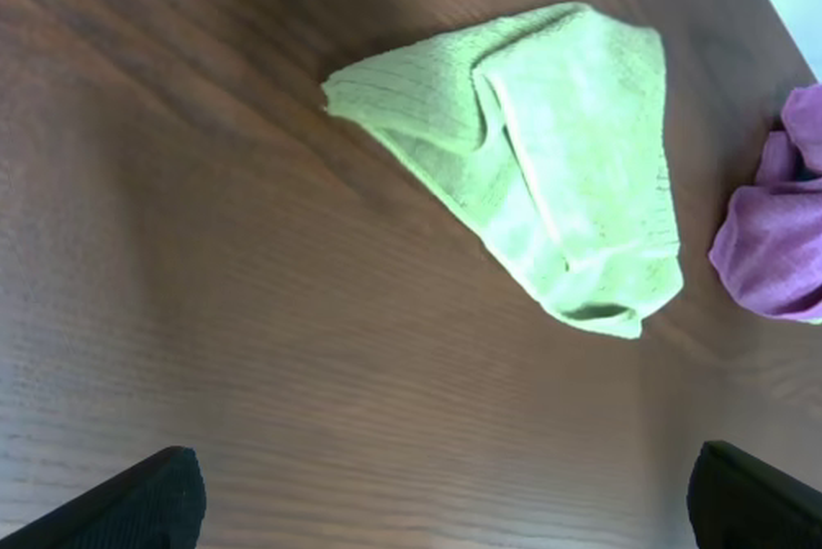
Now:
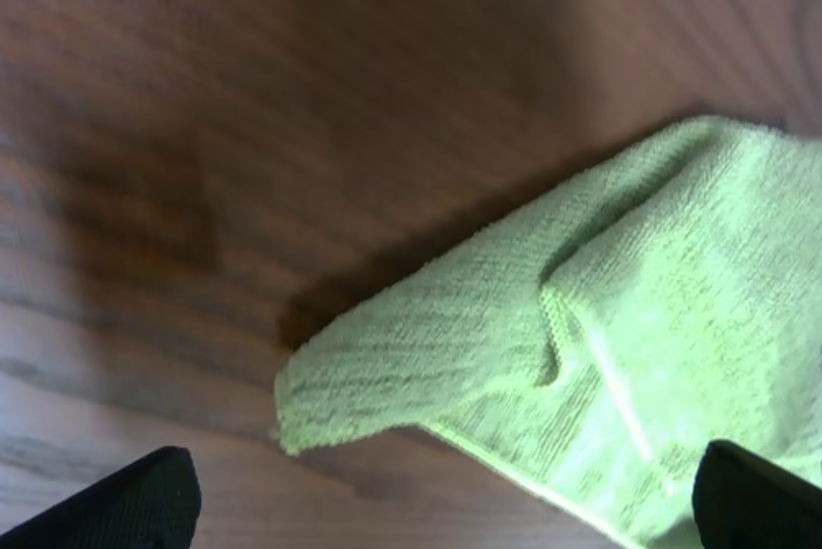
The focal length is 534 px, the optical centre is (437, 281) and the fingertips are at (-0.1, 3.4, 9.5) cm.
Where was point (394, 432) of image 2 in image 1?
[382, 164]
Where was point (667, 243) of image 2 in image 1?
[548, 53]
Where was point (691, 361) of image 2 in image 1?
[575, 150]
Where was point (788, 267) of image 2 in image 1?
[628, 91]
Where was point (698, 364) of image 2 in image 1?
[579, 153]
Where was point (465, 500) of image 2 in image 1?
[431, 233]
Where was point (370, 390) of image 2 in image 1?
[378, 92]
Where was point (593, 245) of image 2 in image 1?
[502, 50]
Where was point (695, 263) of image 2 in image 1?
[566, 69]
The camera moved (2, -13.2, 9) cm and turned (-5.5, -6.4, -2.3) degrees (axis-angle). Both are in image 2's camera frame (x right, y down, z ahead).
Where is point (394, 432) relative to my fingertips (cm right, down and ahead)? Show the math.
Same point in image 1: (382, 164)
Lens distortion: small
Without the rotation = (382, 164) rotated by (5.5, 6.4, 2.3) degrees = (447, 109)
Parallax in y = 109 - 432 = -323 px
Pixels from centre = 109 - 281 = -172 px
Depth = (focal length * move down - pixels from centre * move ahead) / parallax = (534 * (-13.2) - (-172) * 9) / (-323) = (-7048.8 - (-1548)) / (-323) = -5500.8 / (-323) = 17.0 cm
Right of the camera = (x - centre x) * depth / focal length = (394 - 437) * 17.0 / 534 = -1.4 cm
Down from the camera = (y - centre y) * depth / focal length = (432 - 281) * 17.0 / 534 = 4.8 cm
Offset = (right, down, depth) - fingertips = (-1.4, 4.8, 17.0) - (-0.1, 3.4, 9.5) = (-1.3, 1.4, 7.5) cm
Between the fingers? no
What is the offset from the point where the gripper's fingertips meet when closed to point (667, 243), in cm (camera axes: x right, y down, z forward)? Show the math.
Same point in image 1: (548, 53)
Lens distortion: small
Without the rotation = (548, 53) rotated by (5.5, 6.4, 2.3) degrees = (630, -13)
Parallax in y = -13 - 243 = -256 px
Pixels from centre = -13 - 281 = -294 px
Depth = (focal length * move down - pixels from centre * move ahead) / parallax = (534 * (-13.2) - (-294) * 9) / (-256) = (-7048.8 - (-2646)) / (-256) = -4402.8 / (-256) = 17.2 cm
Right of the camera = (x - centre x) * depth / focal length = (667 - 437) * 17.2 / 534 = 7.4 cm
Down from the camera = (y - centre y) * depth / focal length = (243 - 281) * 17.2 / 534 = -1.2 cm
Offset = (right, down, depth) - fingertips = (7.4, -1.2, 17.2) - (-0.1, 3.4, 9.5) = (7.5, -4.6, 7.7) cm
Between the fingers? no
